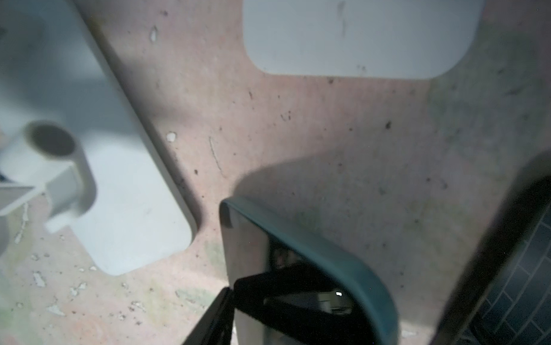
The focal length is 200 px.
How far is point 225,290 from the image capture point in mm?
88

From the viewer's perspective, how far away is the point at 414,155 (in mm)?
71

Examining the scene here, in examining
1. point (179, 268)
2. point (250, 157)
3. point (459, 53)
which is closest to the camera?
point (459, 53)

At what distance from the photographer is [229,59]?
0.249ft

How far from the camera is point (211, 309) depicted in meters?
0.08

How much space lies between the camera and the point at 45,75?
0.09 metres

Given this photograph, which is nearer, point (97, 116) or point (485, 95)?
point (485, 95)

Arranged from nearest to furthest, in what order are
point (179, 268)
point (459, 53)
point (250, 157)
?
point (459, 53) → point (250, 157) → point (179, 268)

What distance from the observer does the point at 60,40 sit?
0.08 metres

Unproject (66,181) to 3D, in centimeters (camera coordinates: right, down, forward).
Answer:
(-6.0, 0.3, 6.1)

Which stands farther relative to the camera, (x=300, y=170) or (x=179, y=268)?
(x=179, y=268)

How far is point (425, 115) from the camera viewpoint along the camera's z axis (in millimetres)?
67

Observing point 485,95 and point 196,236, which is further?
point 196,236

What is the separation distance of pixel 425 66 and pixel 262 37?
1.94 inches

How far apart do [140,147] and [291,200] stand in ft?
0.22

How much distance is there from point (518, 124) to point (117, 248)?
6.67 inches

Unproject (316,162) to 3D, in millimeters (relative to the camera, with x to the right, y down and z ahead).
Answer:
(16, -3, 79)

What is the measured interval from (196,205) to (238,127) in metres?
0.04

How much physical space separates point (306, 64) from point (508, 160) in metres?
0.07

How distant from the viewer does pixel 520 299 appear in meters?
0.07

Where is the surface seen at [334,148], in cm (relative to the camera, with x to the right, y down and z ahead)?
(2.2, -0.8, 7.6)

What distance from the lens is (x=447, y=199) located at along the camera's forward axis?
0.236ft

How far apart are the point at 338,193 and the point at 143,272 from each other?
116 millimetres
